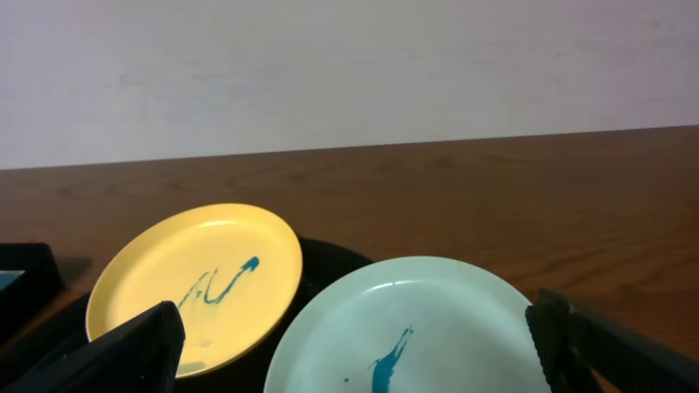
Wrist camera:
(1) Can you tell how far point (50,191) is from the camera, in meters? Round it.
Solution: 0.57 m.
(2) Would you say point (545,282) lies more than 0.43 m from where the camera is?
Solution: No.
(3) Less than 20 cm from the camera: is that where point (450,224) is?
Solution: No.
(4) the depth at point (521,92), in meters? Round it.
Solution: 0.57 m.
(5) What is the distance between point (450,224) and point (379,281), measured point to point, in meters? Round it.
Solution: 0.15 m.
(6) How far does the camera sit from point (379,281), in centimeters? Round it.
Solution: 29 cm.
